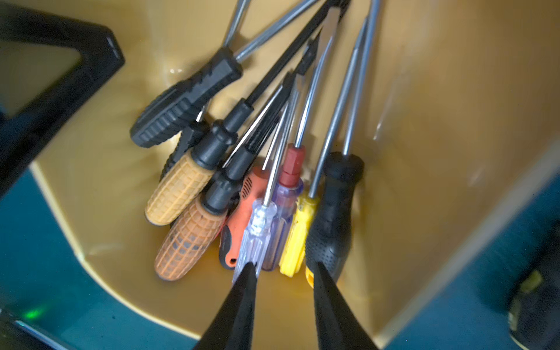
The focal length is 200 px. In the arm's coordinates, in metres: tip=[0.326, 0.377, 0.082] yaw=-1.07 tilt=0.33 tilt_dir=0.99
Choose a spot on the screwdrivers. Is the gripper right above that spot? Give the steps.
Screwdrivers: at (272, 196)
Going straight down, the gripper lands at: (289, 237)
Gap right in the picture ≈ -0.011 m
Gap up in the picture ≈ 0.029 m
Picture right, in the arm's axes = (cos(yaw), sin(yaw)) = (cos(-1.07), sin(-1.07)) = (0.480, -0.877)
Picture up, in the arm's axes = (-sin(yaw), cos(yaw)) = (0.877, 0.480)
Move = gap right × picture right + gap up × picture up = -0.011 × (0.480, -0.877) + 0.029 × (0.877, 0.480) = (0.020, 0.024) m
Goal = tip + move = (0.326, 0.377) + (0.020, 0.024) = (0.346, 0.401) m
Distance to move = √(0.020² + 0.024²) = 0.031 m
Lined up (within 0.02 m)? 0.031 ≥ 0.02, so no
